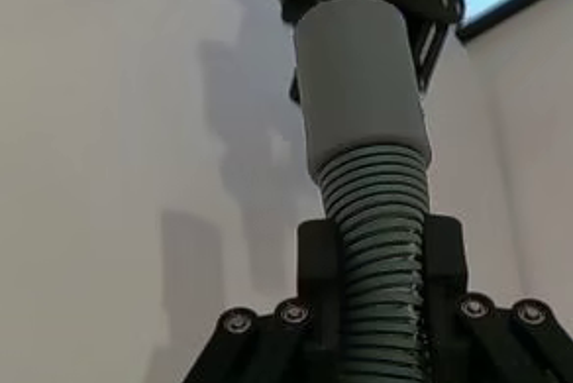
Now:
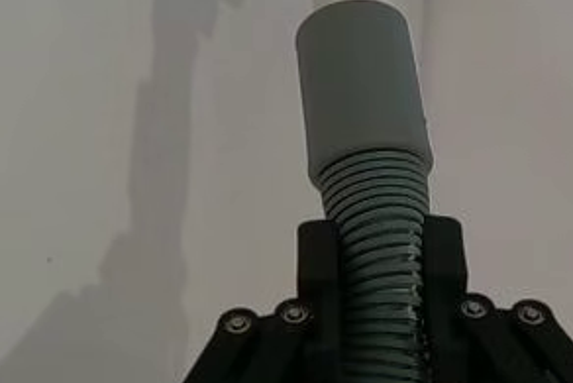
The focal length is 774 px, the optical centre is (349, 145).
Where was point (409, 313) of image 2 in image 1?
moved
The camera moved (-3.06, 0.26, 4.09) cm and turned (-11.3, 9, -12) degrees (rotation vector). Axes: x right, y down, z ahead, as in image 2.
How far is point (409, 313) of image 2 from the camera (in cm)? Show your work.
Match in image 1: it moved, so can't triangulate
Depth by eye ≈ 15.7 cm
